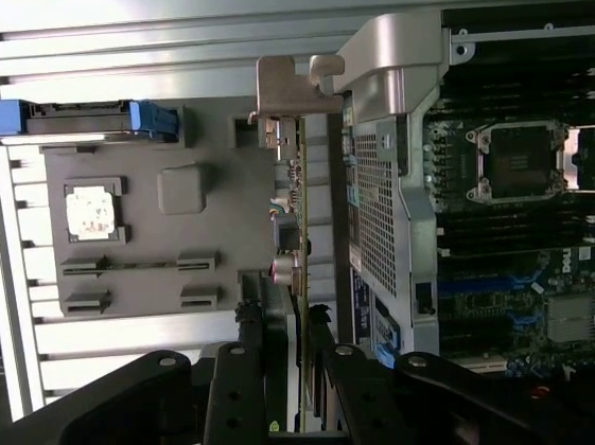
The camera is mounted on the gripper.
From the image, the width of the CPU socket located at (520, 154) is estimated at 3.1 in.
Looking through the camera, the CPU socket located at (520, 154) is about 15.4 in away.
